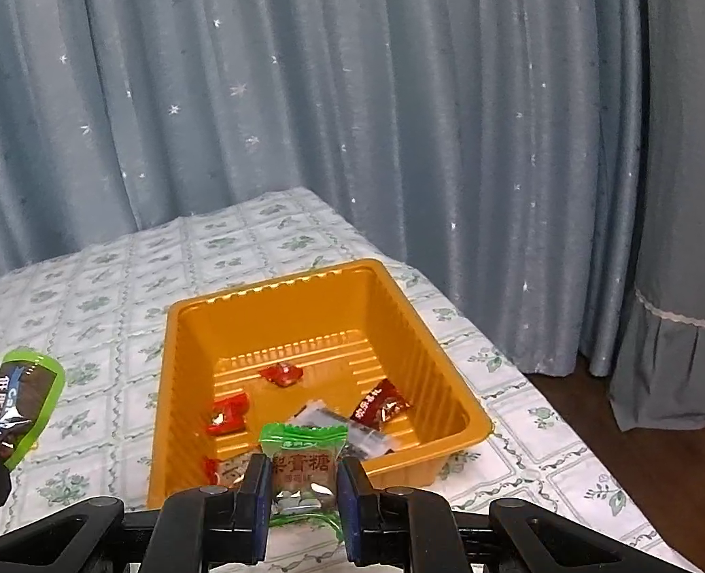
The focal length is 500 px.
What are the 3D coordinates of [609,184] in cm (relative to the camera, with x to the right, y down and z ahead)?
(69.2, -28.8, 123.3)

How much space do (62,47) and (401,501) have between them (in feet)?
3.002

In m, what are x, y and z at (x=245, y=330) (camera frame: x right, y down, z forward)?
(-0.105, 0.042, 0.495)

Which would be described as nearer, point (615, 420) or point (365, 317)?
point (365, 317)

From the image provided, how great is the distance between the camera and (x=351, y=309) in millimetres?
513

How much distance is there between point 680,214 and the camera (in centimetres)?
101.2

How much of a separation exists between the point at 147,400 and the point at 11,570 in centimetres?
43.4

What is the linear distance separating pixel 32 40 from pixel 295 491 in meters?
0.913

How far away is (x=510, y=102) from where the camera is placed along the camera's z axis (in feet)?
3.793

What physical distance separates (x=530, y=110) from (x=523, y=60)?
0.419ft

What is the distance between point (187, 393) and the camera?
387 millimetres

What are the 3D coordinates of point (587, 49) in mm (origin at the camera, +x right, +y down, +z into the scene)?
(580, -591, 1059)

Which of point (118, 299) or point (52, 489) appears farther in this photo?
point (118, 299)

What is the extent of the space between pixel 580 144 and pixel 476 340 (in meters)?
0.940

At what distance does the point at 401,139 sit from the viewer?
1083 mm

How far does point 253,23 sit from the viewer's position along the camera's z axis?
828 mm

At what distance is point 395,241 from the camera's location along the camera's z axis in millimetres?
1184

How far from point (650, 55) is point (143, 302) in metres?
1.206

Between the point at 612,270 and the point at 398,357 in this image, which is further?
the point at 612,270

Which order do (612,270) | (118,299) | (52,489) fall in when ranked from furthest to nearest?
(612,270)
(118,299)
(52,489)

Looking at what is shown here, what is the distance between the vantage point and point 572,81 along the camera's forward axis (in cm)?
110.8

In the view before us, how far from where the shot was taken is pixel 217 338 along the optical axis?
490mm

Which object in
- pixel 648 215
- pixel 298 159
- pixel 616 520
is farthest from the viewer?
pixel 648 215
